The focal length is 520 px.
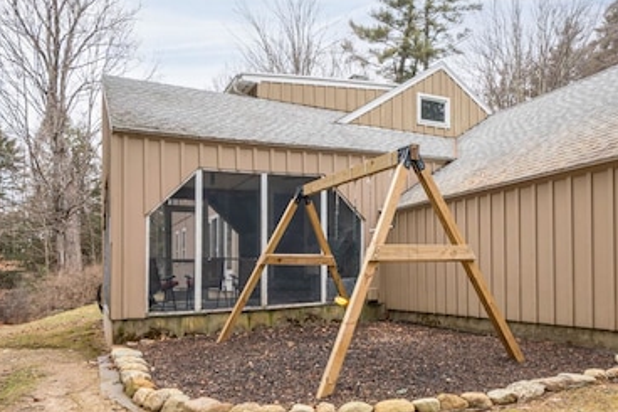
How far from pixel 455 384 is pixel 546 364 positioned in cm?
141

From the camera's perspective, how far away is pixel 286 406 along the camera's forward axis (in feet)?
13.3

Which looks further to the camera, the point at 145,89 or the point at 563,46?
the point at 563,46

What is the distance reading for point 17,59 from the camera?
3557 millimetres

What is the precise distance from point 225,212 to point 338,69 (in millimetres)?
15909

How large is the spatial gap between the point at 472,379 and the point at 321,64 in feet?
64.0

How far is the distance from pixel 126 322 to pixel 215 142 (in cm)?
297

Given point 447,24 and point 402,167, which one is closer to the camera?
point 402,167

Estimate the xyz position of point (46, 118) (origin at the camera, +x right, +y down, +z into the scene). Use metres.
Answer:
(-8.77, -2.87, 18.13)

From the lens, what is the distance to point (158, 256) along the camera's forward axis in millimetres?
7650

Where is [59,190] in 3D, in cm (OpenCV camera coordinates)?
(-838, -46, 1805)

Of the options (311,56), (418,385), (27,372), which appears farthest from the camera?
(311,56)

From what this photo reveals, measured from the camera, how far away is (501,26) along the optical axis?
20.1 meters

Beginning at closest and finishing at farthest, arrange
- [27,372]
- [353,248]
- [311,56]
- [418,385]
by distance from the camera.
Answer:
[418,385]
[27,372]
[353,248]
[311,56]

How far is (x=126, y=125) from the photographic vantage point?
7.63m

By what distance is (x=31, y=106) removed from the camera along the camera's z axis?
17.4 m

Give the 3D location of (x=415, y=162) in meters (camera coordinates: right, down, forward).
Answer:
(1.00, -0.40, 4.91)

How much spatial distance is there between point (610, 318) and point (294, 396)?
12.8 ft

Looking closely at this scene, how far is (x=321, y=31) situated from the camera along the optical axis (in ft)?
73.6

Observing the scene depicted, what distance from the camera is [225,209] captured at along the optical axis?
835 centimetres

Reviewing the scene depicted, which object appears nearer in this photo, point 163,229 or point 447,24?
point 163,229

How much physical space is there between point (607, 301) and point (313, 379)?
3.59 metres

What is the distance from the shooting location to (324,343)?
6877mm
